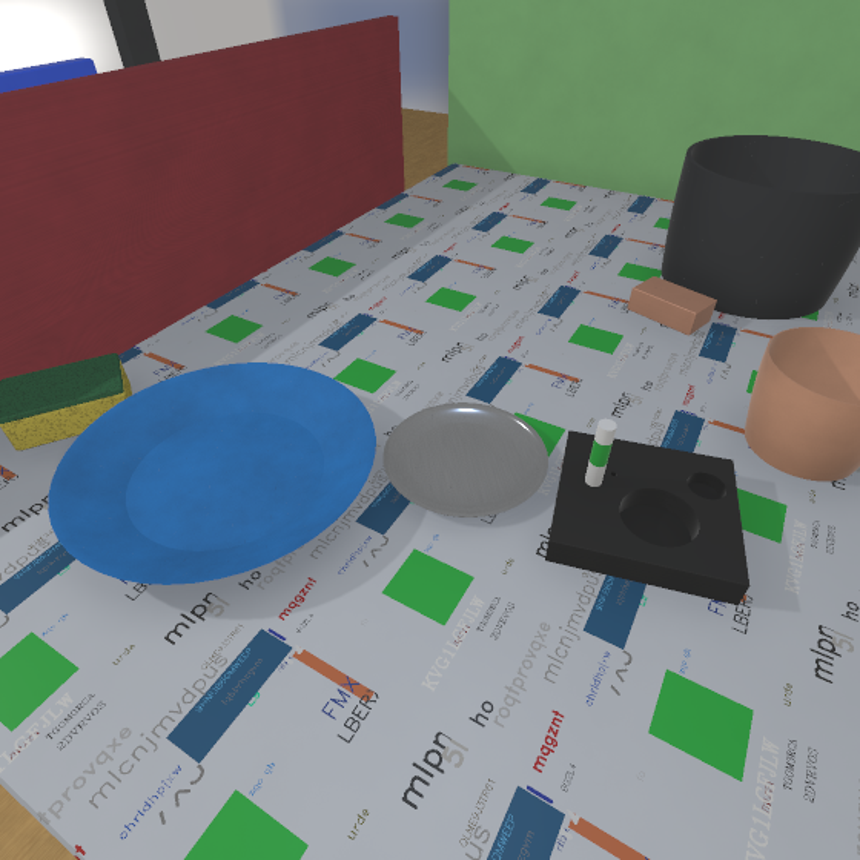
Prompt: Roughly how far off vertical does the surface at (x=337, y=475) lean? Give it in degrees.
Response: 61

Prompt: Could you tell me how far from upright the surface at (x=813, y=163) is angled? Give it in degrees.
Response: 1

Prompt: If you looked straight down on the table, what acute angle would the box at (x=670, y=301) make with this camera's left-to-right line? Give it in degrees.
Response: 49

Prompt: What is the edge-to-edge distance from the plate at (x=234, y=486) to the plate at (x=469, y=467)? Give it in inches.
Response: 0.7

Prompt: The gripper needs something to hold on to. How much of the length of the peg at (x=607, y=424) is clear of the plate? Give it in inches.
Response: 2.2

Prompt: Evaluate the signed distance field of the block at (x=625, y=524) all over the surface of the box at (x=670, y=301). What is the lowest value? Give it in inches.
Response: 8.5

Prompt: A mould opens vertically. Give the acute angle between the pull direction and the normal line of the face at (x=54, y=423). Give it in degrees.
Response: 90

